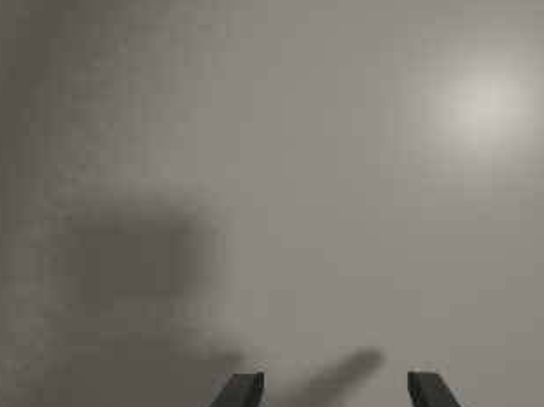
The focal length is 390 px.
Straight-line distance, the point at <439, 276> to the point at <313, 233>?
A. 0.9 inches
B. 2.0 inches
B. 2.0 inches
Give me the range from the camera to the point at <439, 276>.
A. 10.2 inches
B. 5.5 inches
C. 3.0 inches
B. 5.5 inches
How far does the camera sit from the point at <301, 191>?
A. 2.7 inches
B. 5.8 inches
B. 5.8 inches
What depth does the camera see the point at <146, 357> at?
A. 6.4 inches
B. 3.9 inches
A. 6.4 inches
